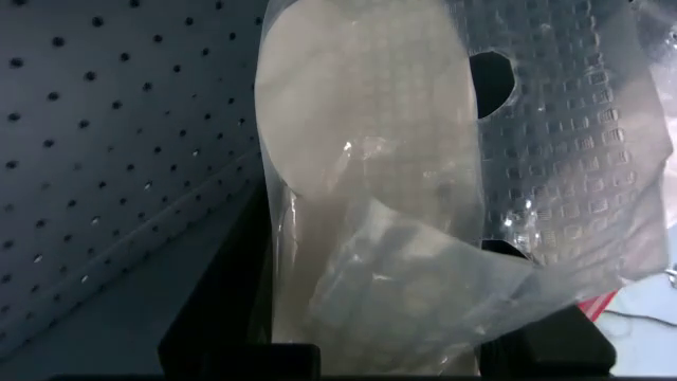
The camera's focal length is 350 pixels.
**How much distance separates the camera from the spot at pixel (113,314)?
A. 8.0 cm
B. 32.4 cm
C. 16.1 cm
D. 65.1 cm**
B

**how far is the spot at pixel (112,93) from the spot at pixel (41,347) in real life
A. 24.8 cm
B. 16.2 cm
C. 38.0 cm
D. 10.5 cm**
A

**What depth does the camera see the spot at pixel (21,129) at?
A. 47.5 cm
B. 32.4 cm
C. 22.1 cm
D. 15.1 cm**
C

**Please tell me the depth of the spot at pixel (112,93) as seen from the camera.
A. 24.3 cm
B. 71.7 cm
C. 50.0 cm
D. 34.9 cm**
A

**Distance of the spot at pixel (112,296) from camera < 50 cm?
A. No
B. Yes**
B

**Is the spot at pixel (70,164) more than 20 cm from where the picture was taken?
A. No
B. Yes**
B

